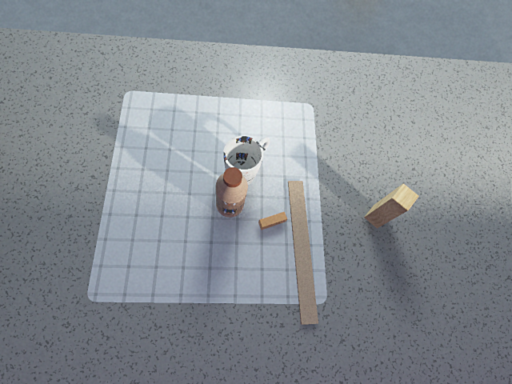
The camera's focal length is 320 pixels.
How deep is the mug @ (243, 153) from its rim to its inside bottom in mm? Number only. 82
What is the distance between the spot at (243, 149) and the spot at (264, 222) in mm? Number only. 147
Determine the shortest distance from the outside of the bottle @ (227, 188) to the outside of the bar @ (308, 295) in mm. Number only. 92
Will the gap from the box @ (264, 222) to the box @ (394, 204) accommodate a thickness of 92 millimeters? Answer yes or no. Yes
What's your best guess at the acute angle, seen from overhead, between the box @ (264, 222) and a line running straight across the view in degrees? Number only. 20
